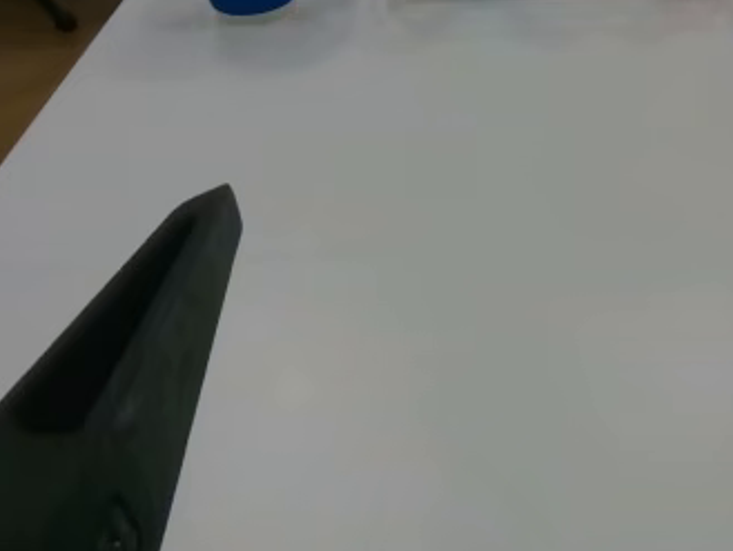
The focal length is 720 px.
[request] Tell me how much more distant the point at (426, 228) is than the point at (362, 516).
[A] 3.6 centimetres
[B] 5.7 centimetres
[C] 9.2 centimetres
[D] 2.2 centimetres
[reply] [C]
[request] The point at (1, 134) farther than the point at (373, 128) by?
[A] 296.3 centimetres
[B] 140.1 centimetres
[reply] [B]
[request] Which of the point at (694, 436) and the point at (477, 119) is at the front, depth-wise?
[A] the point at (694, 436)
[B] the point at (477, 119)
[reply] [A]
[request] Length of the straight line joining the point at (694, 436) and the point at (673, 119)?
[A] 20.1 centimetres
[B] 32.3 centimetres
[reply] [A]
